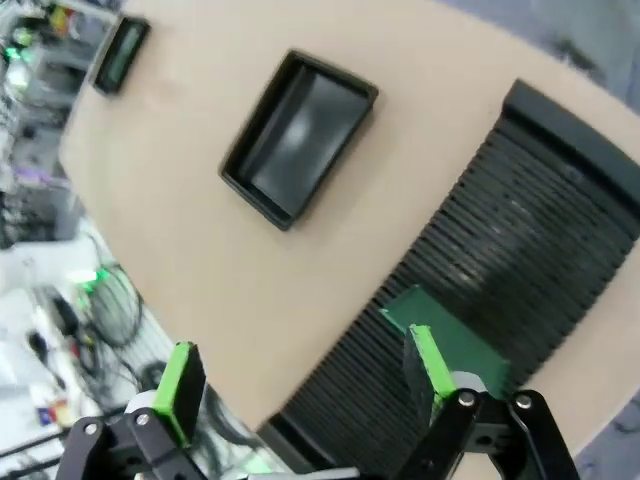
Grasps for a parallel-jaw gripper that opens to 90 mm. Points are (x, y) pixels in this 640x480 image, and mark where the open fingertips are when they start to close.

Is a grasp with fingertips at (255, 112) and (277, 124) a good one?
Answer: Yes

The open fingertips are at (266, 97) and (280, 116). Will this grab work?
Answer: Yes

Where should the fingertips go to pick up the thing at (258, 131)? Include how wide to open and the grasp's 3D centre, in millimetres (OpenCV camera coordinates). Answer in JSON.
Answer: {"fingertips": [[321, 157], [354, 179]], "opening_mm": 51, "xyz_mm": [19, -88, 398]}

